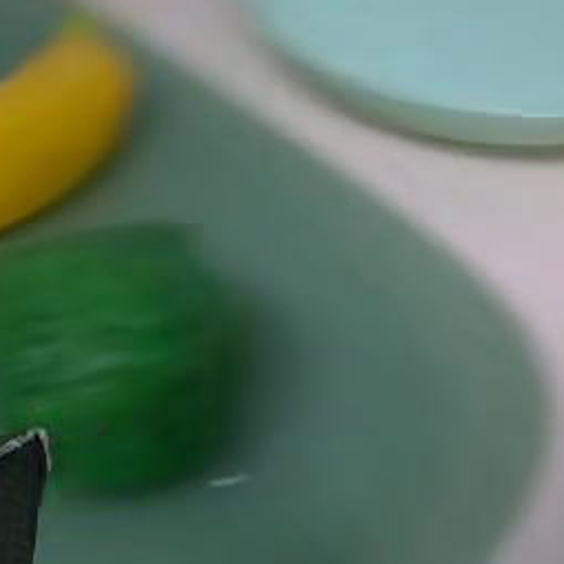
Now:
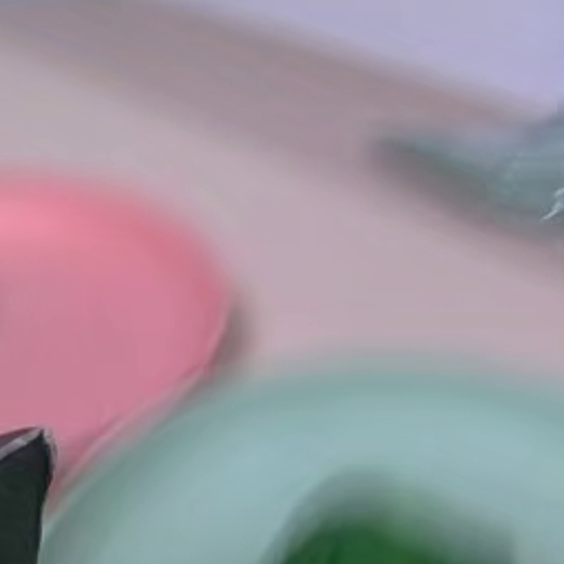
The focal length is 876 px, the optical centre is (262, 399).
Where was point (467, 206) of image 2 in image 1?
out of view
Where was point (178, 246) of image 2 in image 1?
out of view
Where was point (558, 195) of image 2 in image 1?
out of view
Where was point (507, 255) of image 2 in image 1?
out of view
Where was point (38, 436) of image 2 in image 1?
on the gripper
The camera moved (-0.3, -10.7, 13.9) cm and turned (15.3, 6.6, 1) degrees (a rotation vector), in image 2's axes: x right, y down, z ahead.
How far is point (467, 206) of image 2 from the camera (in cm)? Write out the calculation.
In image 1: out of view, so can't triangulate
Depth by eye ≈ 42.7 cm
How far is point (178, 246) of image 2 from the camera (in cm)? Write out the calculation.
In image 1: out of view, so can't triangulate
Depth by eye ≈ 34.3 cm
